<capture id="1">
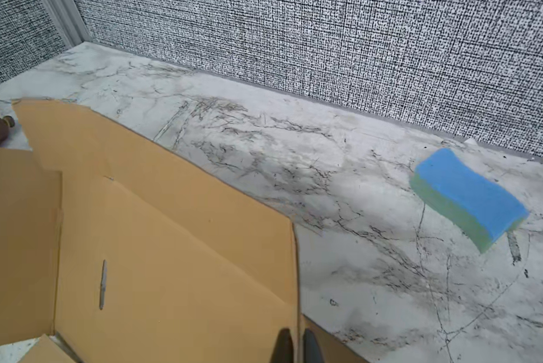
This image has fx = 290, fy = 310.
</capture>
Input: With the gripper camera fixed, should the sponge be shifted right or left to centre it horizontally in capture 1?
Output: Left
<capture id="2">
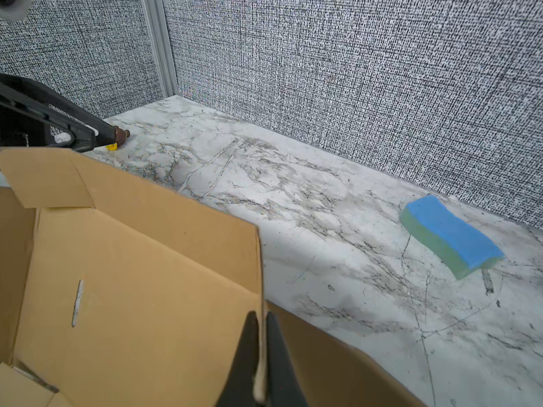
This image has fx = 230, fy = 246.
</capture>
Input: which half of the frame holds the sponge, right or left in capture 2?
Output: Right
